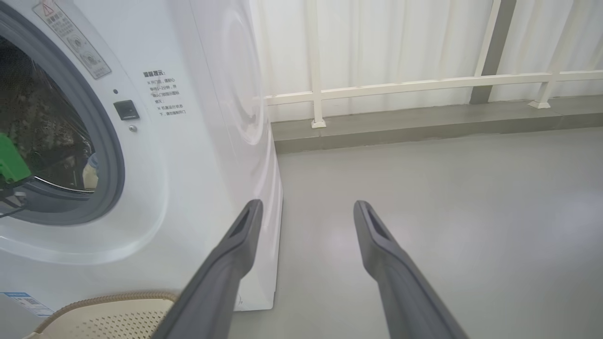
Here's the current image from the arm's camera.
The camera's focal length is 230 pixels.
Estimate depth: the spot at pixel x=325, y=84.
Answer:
Approx. 112.5 cm.
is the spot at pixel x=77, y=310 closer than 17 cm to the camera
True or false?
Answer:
False.
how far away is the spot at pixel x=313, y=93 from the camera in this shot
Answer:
Approx. 109.9 cm.
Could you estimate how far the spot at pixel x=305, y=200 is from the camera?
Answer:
Approx. 83.1 cm.
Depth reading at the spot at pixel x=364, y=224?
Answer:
Approx. 9.4 cm.
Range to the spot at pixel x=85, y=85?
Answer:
Approx. 25.0 cm.
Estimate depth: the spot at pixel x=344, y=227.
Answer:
Approx. 70.5 cm.
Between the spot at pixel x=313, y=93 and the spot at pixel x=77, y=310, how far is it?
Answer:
Approx. 107.6 cm.
